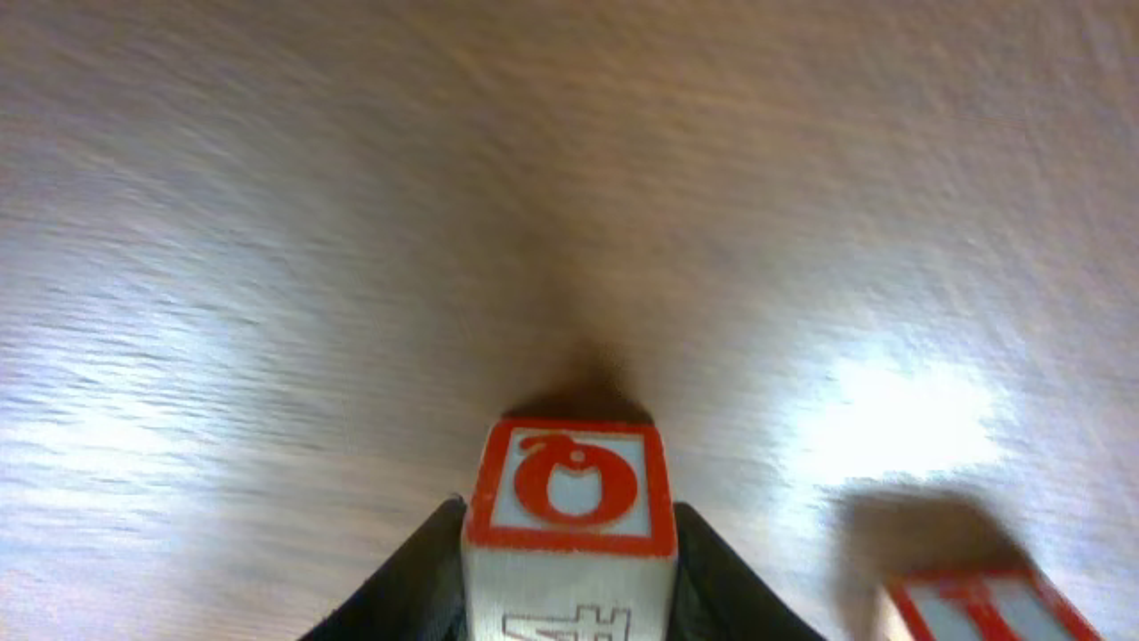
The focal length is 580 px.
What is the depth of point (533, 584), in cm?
7.8
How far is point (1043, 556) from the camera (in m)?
0.113
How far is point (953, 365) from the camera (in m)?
0.095
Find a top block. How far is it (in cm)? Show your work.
Pixel: (572, 486)
Edge pixels: (477, 481), (667, 492)
Apparent span = sqrt((667 - 477)**2 + (492 - 481)**2) = 190 px
Actual span ~ 2.8 cm
Distance from the camera = focal length * actual span / apparent span = 580 * 2.8 / 190 = 8.5 cm
